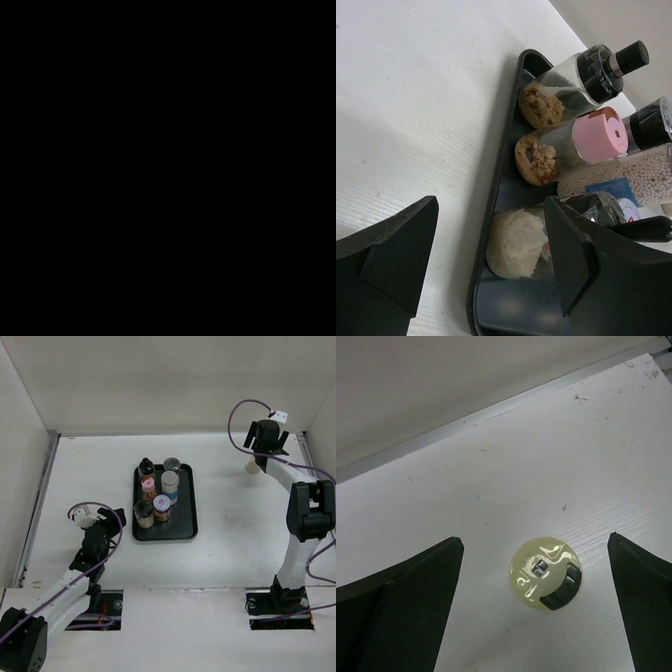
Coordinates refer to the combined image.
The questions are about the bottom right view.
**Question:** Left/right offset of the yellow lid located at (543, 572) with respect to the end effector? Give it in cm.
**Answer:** Right 0.5 cm.

